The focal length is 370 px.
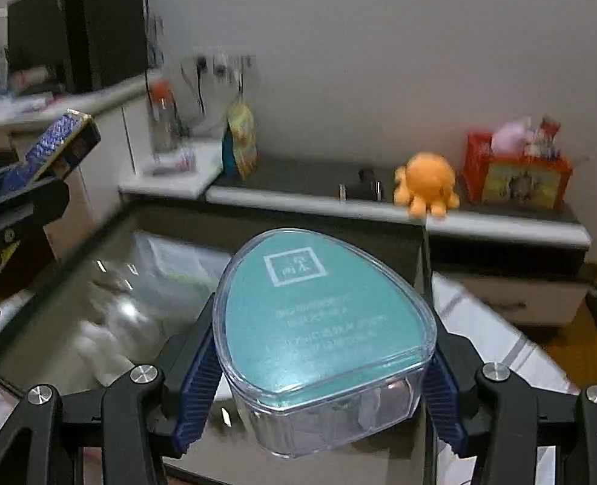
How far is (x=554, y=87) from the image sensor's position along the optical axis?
94.8 centimetres

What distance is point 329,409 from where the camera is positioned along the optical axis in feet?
0.27

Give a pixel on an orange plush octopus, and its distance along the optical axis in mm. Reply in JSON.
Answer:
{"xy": [424, 181], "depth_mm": 953}

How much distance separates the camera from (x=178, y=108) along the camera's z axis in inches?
50.74

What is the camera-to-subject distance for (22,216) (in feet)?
0.35

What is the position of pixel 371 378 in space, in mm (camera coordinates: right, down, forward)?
(16, 32, 81)

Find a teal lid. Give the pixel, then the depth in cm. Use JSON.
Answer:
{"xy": [324, 332], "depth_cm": 9.0}

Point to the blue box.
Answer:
[58, 145]

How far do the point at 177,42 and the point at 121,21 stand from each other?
0.24 metres

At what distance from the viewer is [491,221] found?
93.3cm

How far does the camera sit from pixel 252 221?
331 mm

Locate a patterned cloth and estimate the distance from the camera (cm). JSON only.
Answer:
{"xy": [500, 338], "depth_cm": 25.2}

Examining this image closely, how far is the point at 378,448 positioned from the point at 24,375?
0.23 metres

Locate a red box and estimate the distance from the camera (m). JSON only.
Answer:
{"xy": [518, 169], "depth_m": 0.935}

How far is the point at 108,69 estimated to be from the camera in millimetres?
988

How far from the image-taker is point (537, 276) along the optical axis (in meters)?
0.91

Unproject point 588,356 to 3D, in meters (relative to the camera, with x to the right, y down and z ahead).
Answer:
(0.979, 0.422, 0.950)

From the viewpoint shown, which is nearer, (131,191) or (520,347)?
(520,347)

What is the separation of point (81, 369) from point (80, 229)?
0.99 meters

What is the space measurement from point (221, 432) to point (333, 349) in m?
0.15

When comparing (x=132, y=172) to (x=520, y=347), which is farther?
(x=132, y=172)

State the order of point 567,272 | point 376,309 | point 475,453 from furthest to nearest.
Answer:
1. point 567,272
2. point 376,309
3. point 475,453
